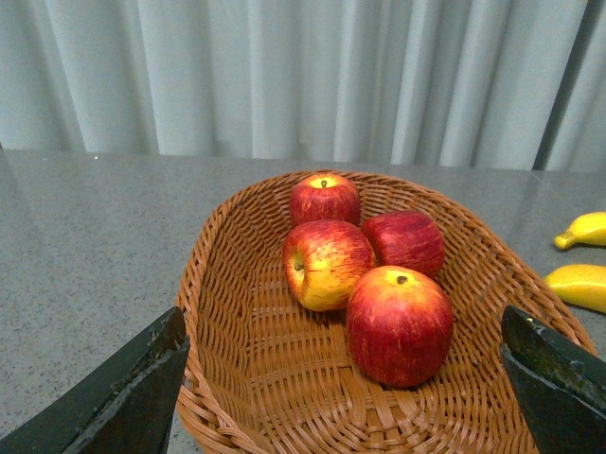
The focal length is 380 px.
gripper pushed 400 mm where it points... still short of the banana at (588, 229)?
no
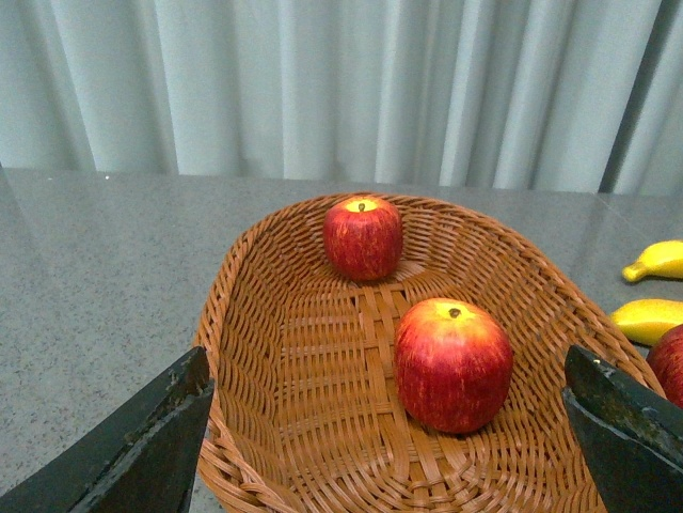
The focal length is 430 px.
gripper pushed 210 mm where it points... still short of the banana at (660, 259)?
yes
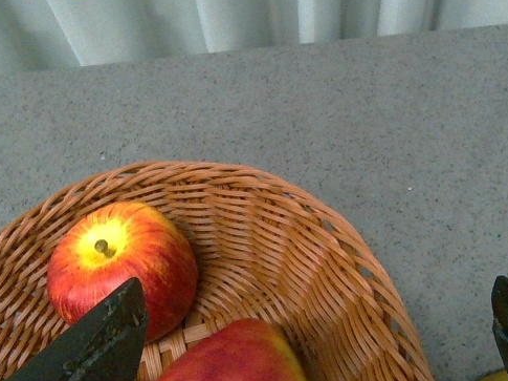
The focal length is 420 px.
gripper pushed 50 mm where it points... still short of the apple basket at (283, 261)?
yes
